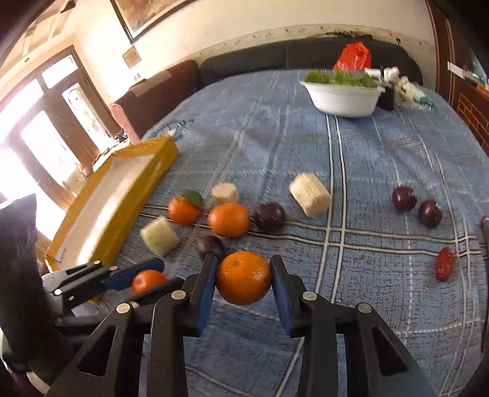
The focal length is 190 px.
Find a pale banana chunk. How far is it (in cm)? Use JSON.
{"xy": [311, 194], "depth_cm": 15.8}
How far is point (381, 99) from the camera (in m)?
0.231
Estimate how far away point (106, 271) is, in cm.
12.7
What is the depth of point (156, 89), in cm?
118.8
